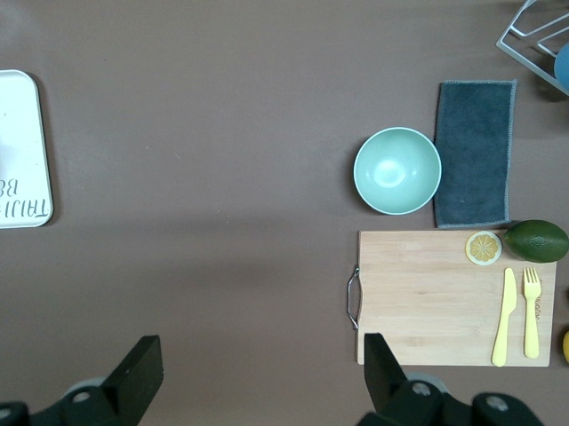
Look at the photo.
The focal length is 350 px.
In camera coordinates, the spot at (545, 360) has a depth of 23 inches.
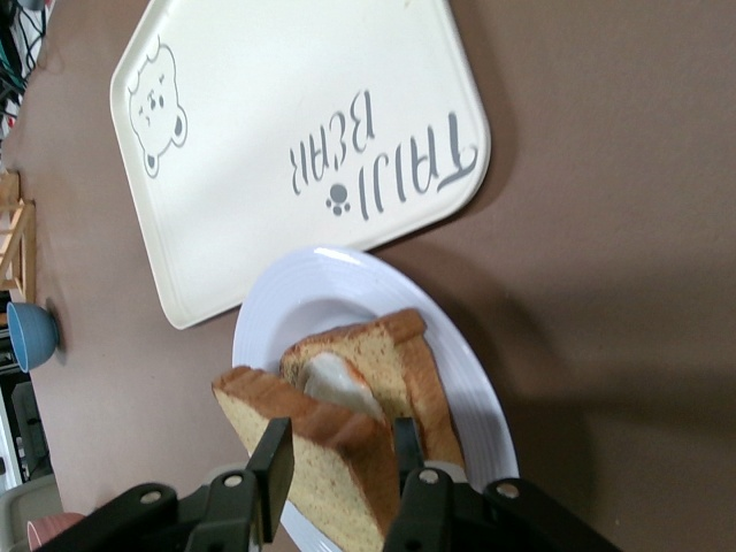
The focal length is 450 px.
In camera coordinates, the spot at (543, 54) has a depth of 7 inches.
